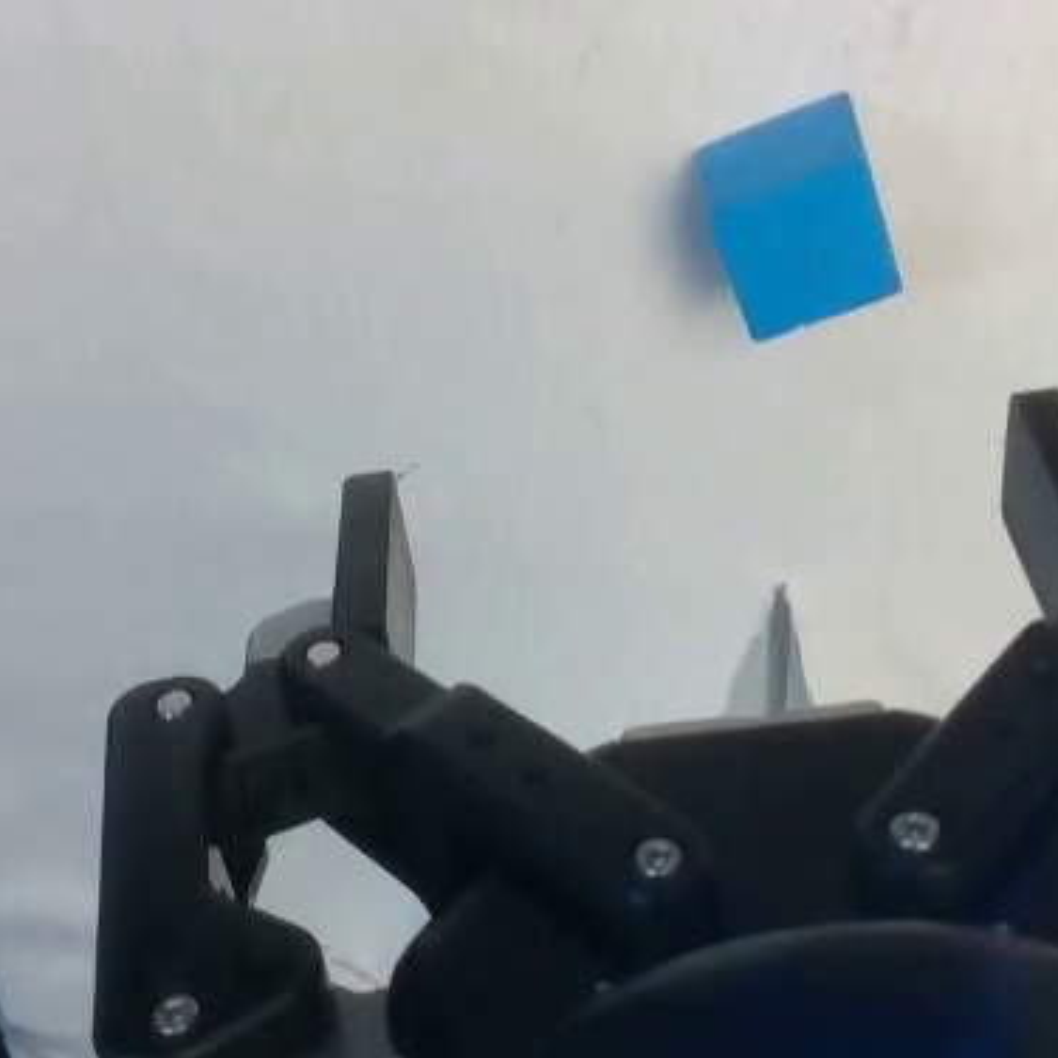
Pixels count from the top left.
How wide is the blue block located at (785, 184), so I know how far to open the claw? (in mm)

50

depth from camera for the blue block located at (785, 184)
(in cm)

52.5

